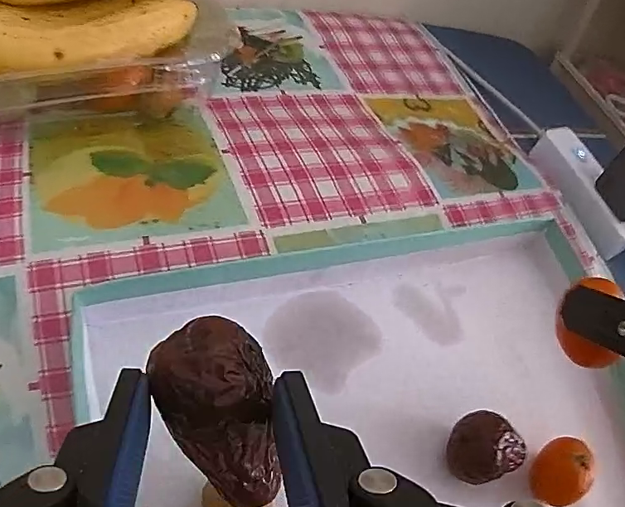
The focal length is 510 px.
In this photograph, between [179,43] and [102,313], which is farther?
[179,43]

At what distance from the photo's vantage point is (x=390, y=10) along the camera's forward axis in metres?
0.489

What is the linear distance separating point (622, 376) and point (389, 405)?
164mm

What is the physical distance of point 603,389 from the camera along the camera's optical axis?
0.283 metres

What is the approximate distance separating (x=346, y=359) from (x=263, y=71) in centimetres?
23.6

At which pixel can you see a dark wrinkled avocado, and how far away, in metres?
(218,404), 0.115 metres

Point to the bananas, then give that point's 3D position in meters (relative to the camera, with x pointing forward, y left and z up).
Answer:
(65, 7), at (0.266, 0.149, 0.158)

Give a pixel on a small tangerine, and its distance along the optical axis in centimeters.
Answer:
(562, 470), 21.7 centimeters

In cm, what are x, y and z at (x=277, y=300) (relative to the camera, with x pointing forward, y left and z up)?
(25.1, 1.7, -2.3)

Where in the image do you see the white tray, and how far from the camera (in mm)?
(462, 321), 281 mm

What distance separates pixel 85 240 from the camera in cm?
23.7

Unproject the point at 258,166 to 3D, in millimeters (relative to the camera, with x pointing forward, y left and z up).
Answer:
(300, 32, 52)

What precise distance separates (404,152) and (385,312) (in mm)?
134

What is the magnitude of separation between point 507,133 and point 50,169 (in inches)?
14.69

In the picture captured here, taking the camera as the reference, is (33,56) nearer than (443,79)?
Yes

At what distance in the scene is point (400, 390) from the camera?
245 millimetres

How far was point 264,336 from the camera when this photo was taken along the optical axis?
23.9cm

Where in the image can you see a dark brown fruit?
[485, 447]

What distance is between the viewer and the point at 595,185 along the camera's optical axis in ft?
1.229

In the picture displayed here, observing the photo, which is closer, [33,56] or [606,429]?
[33,56]

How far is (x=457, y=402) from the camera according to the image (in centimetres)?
25.1

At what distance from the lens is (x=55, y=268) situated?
224 millimetres
